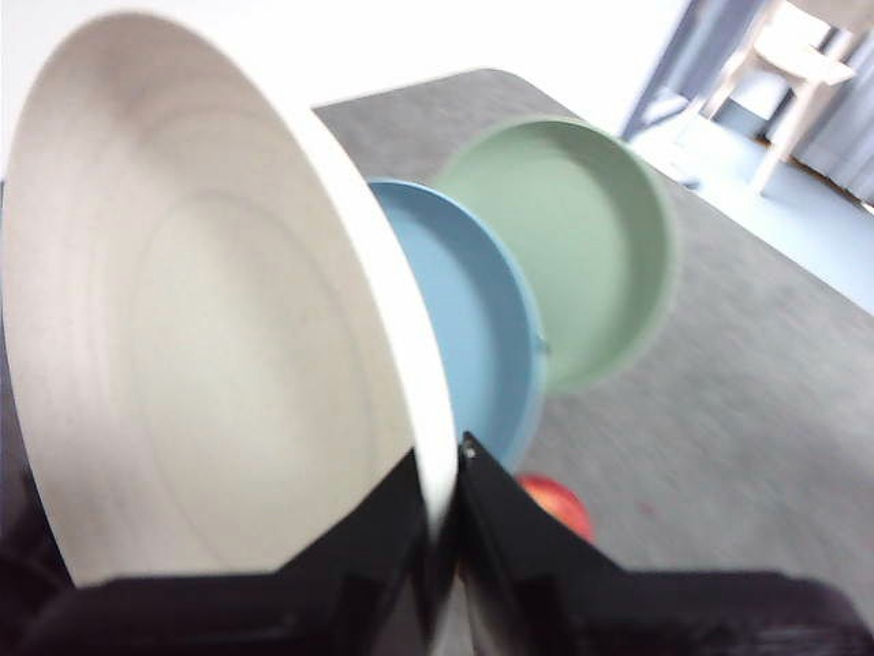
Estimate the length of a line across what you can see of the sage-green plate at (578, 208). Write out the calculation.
Actual size ≈ 18.4 cm
Opposite edges: (511, 123), (638, 349)
Size in the image = sqrt((638 - 511)^2 + (349 - 123)^2) = 259 px
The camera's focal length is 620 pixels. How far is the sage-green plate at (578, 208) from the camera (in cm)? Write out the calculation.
Depth = focal length * actual size / size in the image = 620 * 18.4 / 259 = 44.0 cm
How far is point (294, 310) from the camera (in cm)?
16.8
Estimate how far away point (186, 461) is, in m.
0.205
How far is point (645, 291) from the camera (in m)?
0.428
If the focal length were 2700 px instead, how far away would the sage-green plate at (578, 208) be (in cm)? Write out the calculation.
Depth = focal length * actual size / size in the image = 2700 * 18.4 / 259 = 191.8 cm
